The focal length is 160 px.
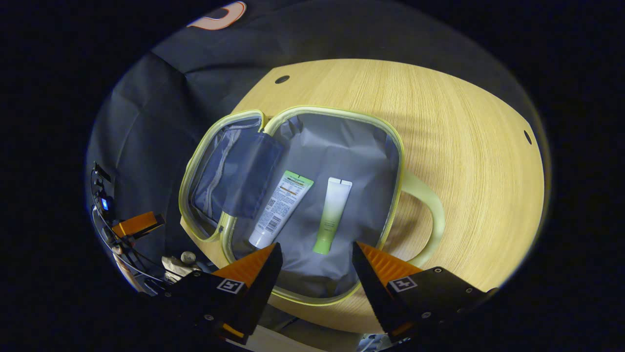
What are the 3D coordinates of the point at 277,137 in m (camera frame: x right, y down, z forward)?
(-0.063, -0.087, 0.268)

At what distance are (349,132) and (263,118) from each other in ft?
0.530

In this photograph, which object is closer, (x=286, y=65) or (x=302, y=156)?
(x=302, y=156)

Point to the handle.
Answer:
[439,216]

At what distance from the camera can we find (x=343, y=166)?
24.7 centimetres

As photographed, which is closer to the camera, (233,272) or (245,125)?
(233,272)

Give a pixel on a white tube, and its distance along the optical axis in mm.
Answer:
(281,208), 247 mm

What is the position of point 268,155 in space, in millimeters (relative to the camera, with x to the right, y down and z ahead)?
(-75, -49, 258)

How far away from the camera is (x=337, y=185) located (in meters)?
0.235

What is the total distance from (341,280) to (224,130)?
441 millimetres

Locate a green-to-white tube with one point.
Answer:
(332, 215)

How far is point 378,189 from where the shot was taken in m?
0.207

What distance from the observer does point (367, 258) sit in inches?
4.32

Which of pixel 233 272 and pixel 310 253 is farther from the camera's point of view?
pixel 310 253

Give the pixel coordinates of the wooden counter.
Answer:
(464, 161)

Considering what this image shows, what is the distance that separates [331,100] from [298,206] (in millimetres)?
273

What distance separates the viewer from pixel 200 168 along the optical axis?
1.065 feet

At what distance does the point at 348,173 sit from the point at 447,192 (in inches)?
6.74

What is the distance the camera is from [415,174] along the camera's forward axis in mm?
211

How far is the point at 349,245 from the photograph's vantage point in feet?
0.664

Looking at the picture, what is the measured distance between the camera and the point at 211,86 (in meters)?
0.485
